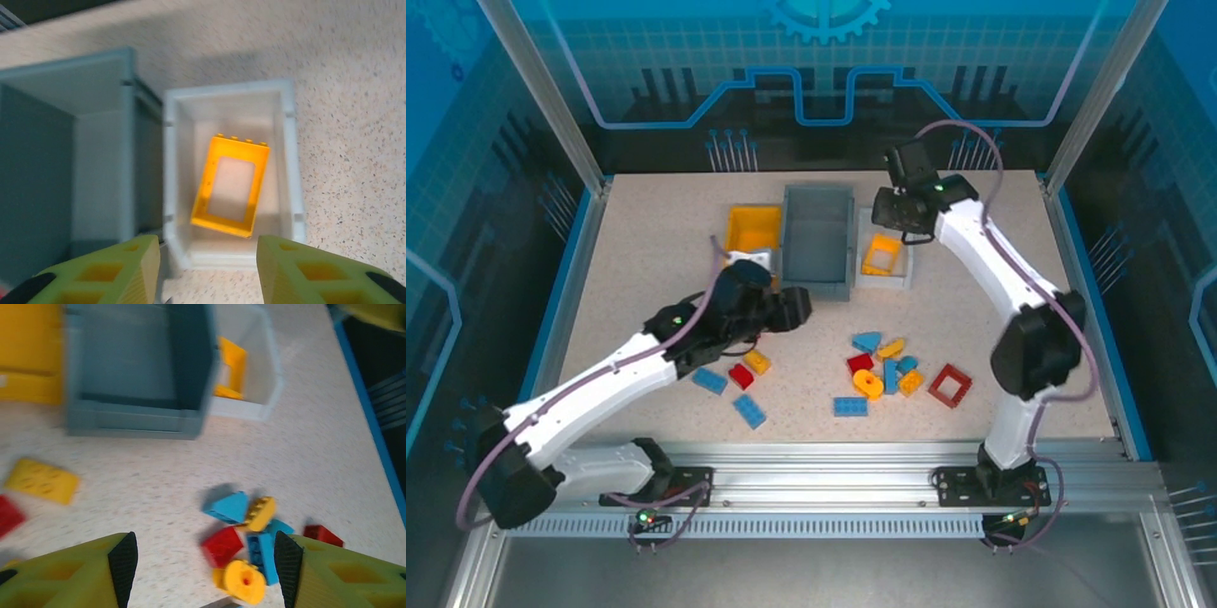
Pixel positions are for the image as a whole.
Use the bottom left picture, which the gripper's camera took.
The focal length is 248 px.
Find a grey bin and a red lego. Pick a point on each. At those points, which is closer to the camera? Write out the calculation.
Grey bin: at (133, 423), depth ~ 26.9 cm
Red lego: at (222, 546), depth ~ 30.7 cm
Compare the depths: 26.9 < 30.7
Closer: grey bin
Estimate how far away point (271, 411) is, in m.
0.45
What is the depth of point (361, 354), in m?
0.68
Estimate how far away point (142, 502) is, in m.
0.30
